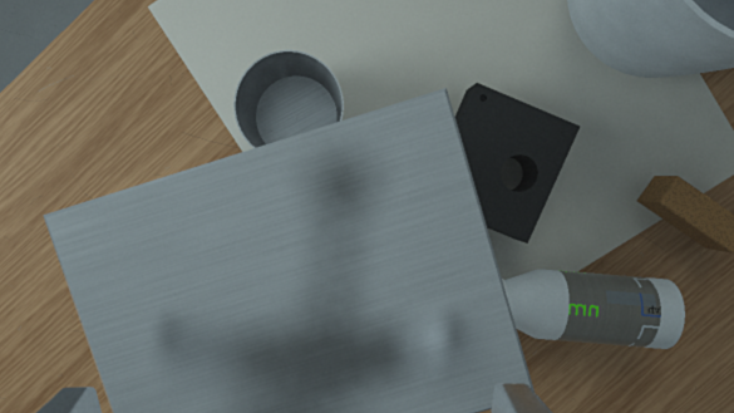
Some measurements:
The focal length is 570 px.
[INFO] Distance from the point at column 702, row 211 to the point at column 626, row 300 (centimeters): 7.9
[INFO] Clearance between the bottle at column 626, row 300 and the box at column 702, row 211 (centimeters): 3.7
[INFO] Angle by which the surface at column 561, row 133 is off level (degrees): 0
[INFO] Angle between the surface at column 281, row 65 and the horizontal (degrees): 87
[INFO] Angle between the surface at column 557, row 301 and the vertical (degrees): 74
